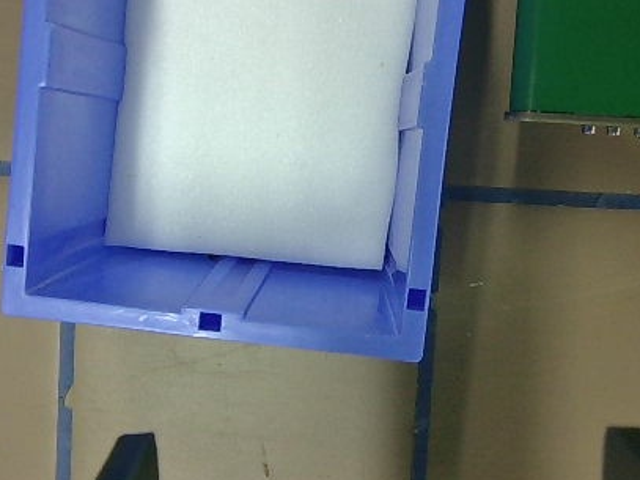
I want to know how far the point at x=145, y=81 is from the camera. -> About 16.8 inches
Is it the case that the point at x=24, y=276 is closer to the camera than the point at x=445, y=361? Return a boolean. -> True
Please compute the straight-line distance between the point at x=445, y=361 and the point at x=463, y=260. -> About 2.6 inches
